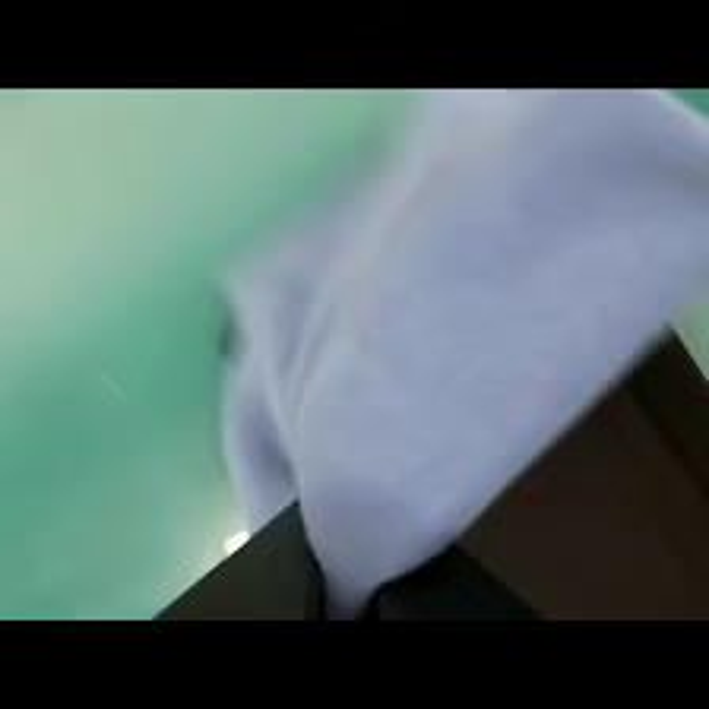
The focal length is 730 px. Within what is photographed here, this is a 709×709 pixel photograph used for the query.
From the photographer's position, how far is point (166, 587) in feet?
1.444

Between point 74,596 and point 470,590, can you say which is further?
point 74,596

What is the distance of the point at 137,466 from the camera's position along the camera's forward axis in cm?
44.8

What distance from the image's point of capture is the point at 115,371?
45.5cm

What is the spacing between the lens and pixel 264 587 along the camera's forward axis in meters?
0.114

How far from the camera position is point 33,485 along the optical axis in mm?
465

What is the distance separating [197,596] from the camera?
0.113 m

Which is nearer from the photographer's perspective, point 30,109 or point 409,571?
point 409,571

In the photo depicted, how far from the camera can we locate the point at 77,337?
462 mm

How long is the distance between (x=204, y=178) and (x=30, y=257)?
0.416 ft

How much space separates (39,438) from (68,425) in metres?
0.022

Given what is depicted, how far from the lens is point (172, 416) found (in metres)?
0.443

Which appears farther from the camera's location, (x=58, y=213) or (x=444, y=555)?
(x=58, y=213)

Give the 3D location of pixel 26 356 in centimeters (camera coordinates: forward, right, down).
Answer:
(46.9, -18.1, -2.5)

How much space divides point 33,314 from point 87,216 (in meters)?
0.072

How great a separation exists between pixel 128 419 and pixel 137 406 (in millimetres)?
10

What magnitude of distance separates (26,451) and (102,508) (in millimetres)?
65

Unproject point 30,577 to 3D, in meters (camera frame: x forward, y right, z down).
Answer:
(0.463, -0.177, 0.117)

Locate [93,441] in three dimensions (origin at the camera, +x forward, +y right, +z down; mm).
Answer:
(456, -135, 30)

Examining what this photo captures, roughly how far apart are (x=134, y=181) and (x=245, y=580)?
393 millimetres

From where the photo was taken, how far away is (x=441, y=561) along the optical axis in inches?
4.86
